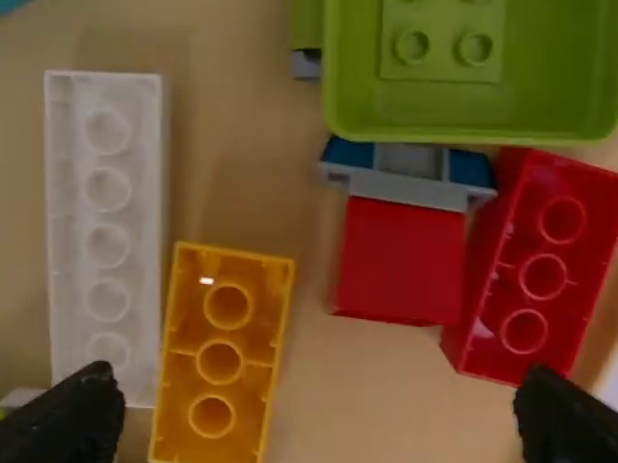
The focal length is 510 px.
In this picture, how far from the camera is the point at (537, 7)? (in centimetres) Round it. 12 cm
Work out which of the point at (94, 140) and the point at (132, 449) is closer to the camera. the point at (94, 140)
Estimate the camera's range to the point at (287, 179). (in centimetres) Round it. 16 cm
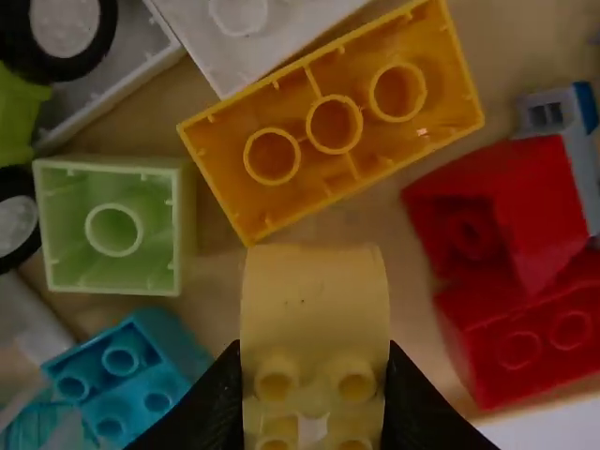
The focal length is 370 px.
In this picture, how far from the camera is the point at (157, 69)? (in centimetres) Round it. 9 cm
Work out which of the point at (185, 320) and the point at (434, 76) is closer to the camera. the point at (434, 76)
Estimate the camera's range to the point at (150, 115). (in centimetres) Round it. 10 cm
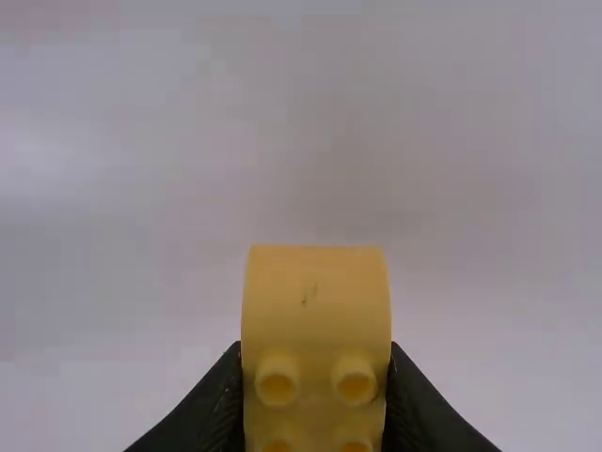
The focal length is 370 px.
In this picture, how far from the camera is the point at (419, 310)? (in centimetres) Round it. 17 cm
Work out which of the point at (570, 320) and the point at (501, 73) is closer to the camera. the point at (501, 73)
Estimate the camera's range to the point at (331, 128). (in centimetres) Round it. 15 cm
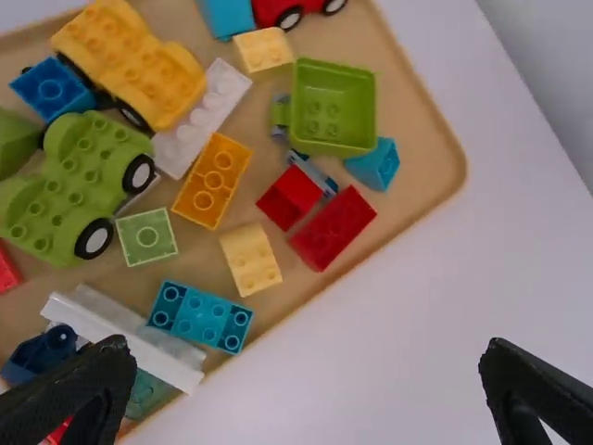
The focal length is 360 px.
In this picture, how far from the camera is the point at (260, 115)? (in centimetres) Round it. 29 cm
Work out which of the point at (447, 99) and the point at (184, 89) is closer to the camera. the point at (184, 89)
Estimate the camera's range to the point at (61, 74). (in centimetres) Round it. 23 cm
